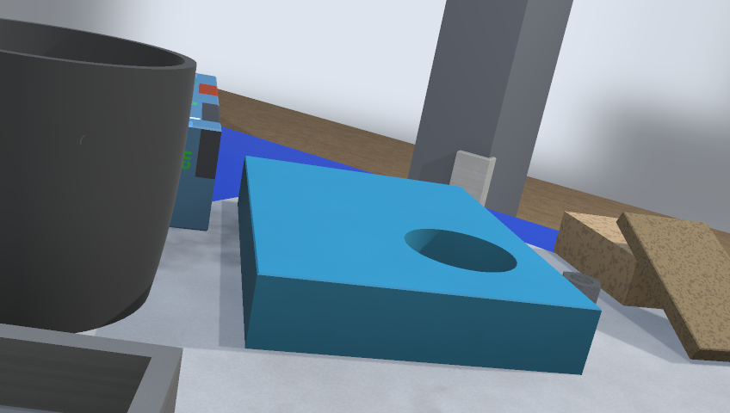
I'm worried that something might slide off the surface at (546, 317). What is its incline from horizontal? Roughly 90°
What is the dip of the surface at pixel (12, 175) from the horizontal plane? Roughly 88°
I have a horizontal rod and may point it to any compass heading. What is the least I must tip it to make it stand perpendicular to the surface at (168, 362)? Roughly 90°
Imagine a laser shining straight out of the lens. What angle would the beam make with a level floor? Roughly 16°
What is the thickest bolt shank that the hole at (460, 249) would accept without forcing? Roughly 0.043 metres
